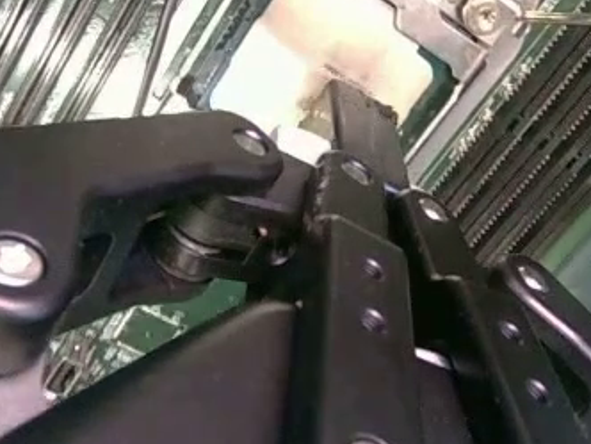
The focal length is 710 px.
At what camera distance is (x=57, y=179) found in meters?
0.083

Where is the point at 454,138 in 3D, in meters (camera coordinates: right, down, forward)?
(0.042, -0.022, 0.184)

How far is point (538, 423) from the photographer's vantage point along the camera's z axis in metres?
0.080

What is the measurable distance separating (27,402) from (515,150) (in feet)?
0.489

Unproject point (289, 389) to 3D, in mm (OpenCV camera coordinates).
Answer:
(-1, 18, 76)

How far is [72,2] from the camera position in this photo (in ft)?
0.530

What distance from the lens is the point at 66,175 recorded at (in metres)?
0.084

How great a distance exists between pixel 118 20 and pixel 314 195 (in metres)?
0.081

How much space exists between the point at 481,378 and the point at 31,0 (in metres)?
0.132

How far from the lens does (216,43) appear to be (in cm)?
16.7

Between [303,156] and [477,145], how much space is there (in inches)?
2.73

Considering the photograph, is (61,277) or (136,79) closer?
(61,277)

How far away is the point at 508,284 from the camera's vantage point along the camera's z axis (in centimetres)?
11.7

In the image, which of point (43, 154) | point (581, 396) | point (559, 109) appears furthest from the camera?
point (559, 109)

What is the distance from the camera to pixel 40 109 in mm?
175

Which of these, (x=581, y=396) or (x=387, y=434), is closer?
(x=387, y=434)

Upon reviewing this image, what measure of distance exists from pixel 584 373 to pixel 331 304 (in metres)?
0.048

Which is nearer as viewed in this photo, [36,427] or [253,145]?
[36,427]

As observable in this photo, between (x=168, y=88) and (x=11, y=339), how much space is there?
0.374 feet

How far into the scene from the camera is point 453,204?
194 mm

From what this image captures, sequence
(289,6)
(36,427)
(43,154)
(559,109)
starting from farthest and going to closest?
1. (559,109)
2. (289,6)
3. (43,154)
4. (36,427)

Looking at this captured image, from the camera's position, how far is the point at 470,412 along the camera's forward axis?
87 mm

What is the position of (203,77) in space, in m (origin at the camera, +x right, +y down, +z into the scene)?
(-0.022, -0.035, 0.171)
